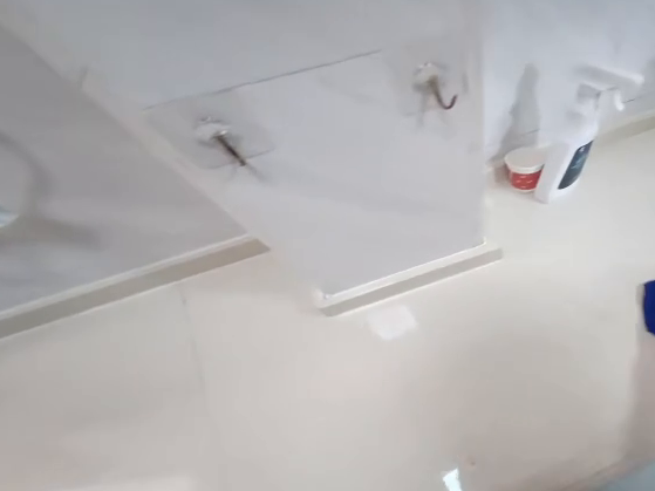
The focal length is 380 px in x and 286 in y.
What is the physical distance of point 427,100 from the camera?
0.31m

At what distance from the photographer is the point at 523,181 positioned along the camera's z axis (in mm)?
605

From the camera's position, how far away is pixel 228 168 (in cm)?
33.3

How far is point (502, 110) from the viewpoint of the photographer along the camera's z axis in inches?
21.70

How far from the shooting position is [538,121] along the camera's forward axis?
576 mm

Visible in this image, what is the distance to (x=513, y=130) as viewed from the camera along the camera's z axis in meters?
0.59

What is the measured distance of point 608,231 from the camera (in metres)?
0.53

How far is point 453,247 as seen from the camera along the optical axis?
0.53m
